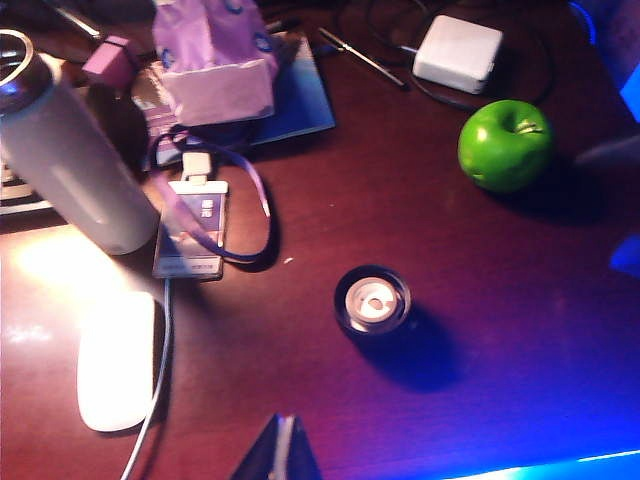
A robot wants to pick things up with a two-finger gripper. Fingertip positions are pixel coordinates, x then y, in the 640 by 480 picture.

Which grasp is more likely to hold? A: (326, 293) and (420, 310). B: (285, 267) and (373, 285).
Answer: A

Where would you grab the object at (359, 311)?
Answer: [[323, 304], [420, 318]]

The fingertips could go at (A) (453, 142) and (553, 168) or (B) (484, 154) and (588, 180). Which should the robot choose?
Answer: A

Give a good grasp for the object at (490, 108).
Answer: [[456, 133], [553, 168]]

